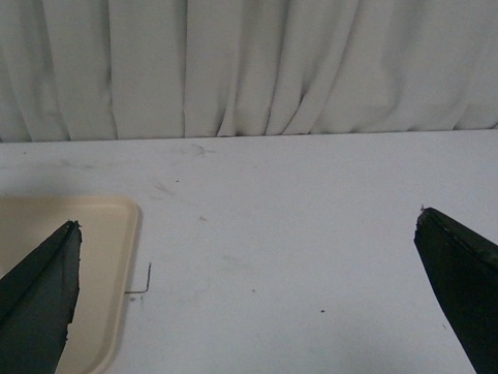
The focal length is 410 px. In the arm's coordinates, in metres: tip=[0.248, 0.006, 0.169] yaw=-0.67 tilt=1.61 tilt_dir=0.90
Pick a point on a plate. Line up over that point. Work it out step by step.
Plate: pixel (110, 240)
Spot straight below the gripper: below the picture
Error right in the picture ≈ -0.109 m
Error up in the picture ≈ 0.260 m
Picture right, in the arm's axes = (cos(yaw), sin(yaw)) = (cos(-0.67), sin(-0.67)) = (0.784, -0.621)
Picture up, in the arm's axes = (-sin(yaw), cos(yaw)) = (0.621, 0.784)
Move = error right * picture right + error up * picture up = -0.109 * (0.784, -0.621) + 0.260 * (0.621, 0.784) = (0.076, 0.272) m
Target = tip + move = (0.248, 0.006) + (0.076, 0.272) = (0.324, 0.278) m
Length of the move = sqrt(0.076^2 + 0.272^2) = 0.282 m
Lined up before the move (within 0.02 m)? 0.282 >= 0.02, so no
